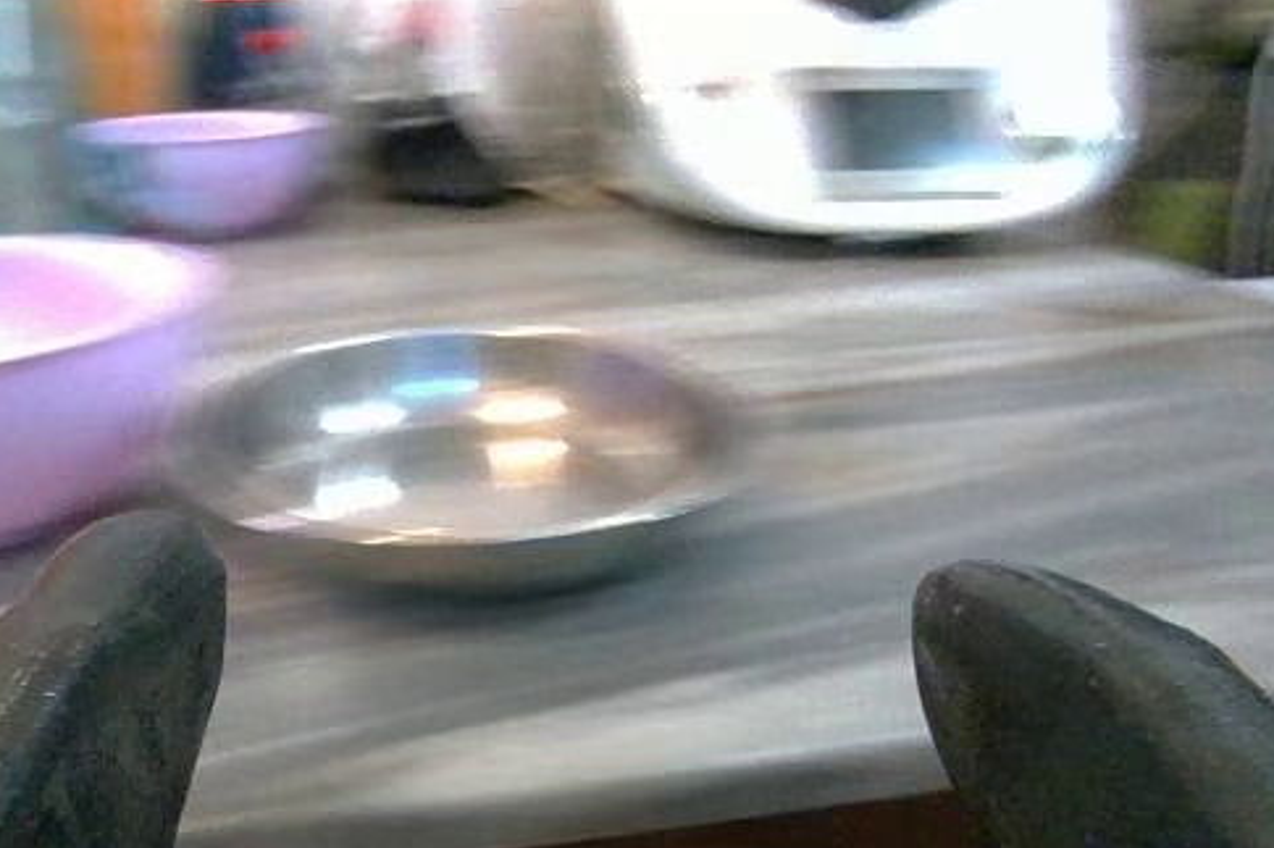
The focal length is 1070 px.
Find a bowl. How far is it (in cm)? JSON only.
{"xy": [429, 458], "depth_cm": 32.5}
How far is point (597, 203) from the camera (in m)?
0.756
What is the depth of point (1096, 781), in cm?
7.4
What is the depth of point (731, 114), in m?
0.584
